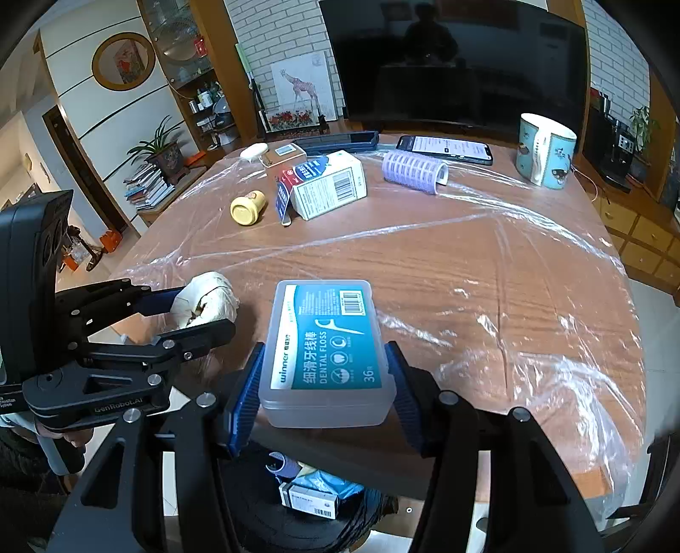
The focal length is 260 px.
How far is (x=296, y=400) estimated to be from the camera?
9.0cm

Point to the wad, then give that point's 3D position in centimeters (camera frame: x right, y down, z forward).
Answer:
(207,298), at (-7.9, 0.8, 16.2)

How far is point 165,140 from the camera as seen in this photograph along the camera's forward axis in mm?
1458

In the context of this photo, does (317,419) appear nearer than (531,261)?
Yes

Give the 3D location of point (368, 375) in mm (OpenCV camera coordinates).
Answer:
(16, 35, 98)

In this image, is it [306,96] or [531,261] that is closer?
[531,261]

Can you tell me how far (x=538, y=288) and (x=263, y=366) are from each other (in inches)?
8.35

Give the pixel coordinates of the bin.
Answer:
(297, 518)

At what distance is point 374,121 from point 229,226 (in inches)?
46.16

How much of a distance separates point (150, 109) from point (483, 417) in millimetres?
2219

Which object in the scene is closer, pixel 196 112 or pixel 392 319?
pixel 392 319

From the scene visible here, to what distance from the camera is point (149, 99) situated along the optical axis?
1206 millimetres

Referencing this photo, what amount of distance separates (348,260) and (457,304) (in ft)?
0.330

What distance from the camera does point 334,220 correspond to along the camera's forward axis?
271 mm

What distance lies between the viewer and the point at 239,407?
73 millimetres

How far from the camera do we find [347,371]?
99mm

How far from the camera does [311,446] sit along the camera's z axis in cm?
14.0

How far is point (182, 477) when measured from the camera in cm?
4.2

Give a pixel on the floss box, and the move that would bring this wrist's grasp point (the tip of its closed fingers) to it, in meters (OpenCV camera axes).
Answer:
[327, 340], offset (-0.001, -0.013, -0.016)

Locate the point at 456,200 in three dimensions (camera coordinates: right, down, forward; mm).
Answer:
(142, -94, 251)
